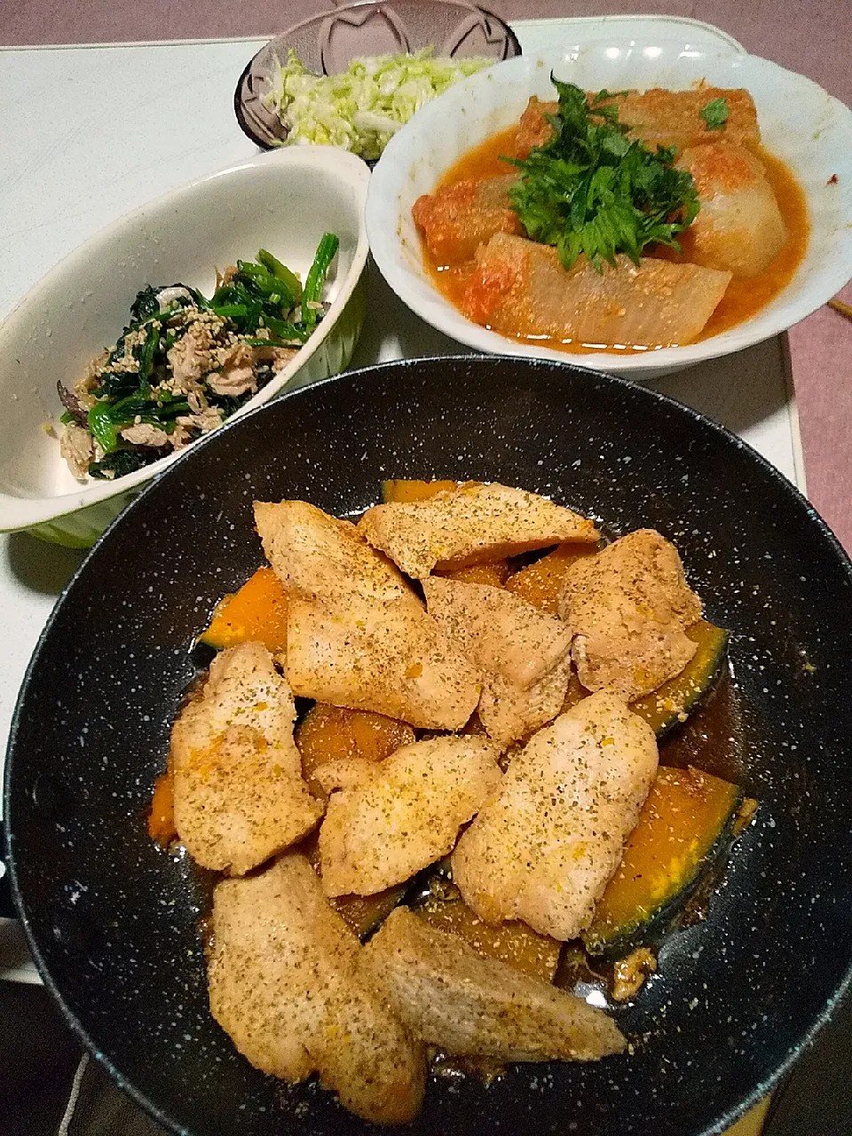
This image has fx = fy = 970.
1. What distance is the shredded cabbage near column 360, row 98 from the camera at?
0.486 m.
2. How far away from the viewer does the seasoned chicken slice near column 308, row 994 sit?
0.279 m.
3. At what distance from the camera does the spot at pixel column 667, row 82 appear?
0.441 m.
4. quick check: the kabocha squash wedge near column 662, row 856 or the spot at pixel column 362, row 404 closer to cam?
The kabocha squash wedge near column 662, row 856.
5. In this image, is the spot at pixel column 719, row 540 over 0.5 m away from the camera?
No.
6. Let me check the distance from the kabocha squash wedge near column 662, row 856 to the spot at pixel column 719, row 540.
0.114 m.
